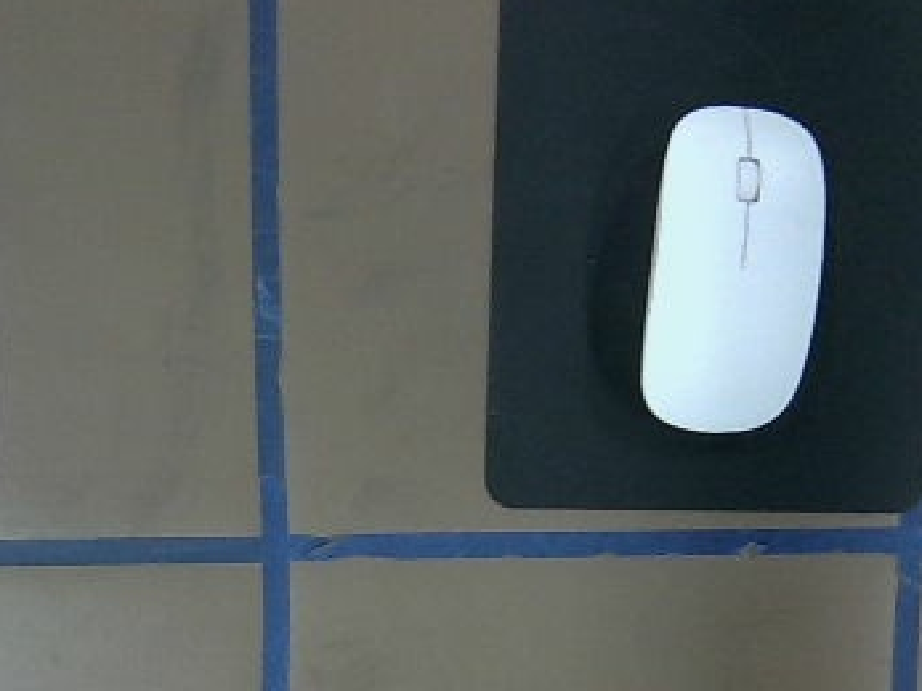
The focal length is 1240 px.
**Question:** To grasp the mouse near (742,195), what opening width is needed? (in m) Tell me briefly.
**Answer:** Edge to edge, the mouse near (742,195) spans 0.058 m.

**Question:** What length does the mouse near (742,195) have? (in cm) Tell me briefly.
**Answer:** Taking its longest dimension, the mouse near (742,195) measures about 11.2 cm.

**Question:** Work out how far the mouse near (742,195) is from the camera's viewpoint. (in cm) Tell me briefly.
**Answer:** The mouse near (742,195) is at a depth of 42.0 cm.

